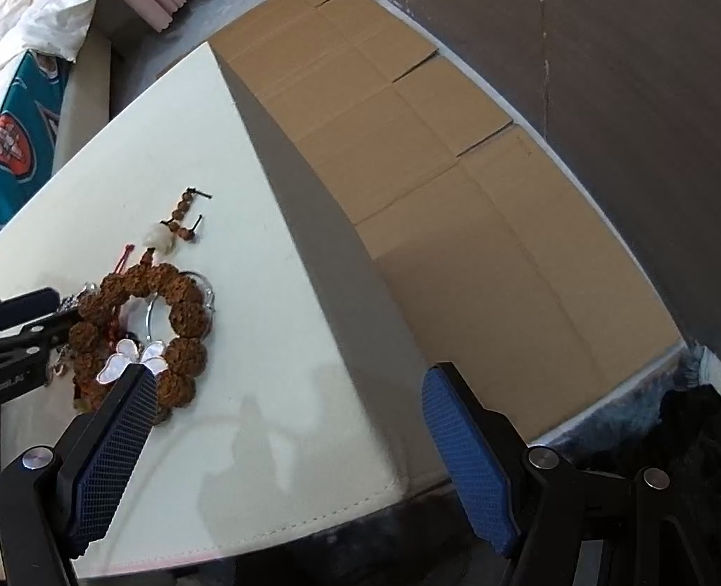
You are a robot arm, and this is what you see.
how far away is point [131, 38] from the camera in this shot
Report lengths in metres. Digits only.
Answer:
1.330
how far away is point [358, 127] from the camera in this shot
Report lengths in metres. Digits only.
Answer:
0.806
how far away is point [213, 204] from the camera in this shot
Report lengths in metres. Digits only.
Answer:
0.234
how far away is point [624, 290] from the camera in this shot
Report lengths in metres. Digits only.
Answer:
0.539
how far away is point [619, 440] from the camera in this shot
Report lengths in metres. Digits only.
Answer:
0.474
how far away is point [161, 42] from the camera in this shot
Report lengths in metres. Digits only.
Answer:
1.288
